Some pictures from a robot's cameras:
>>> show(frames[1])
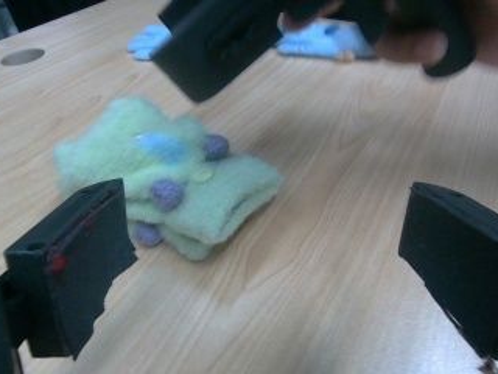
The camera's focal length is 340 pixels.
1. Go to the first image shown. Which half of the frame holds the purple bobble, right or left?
left
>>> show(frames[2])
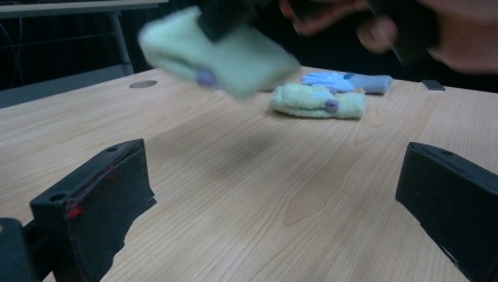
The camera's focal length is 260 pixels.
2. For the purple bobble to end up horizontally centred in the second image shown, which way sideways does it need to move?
left
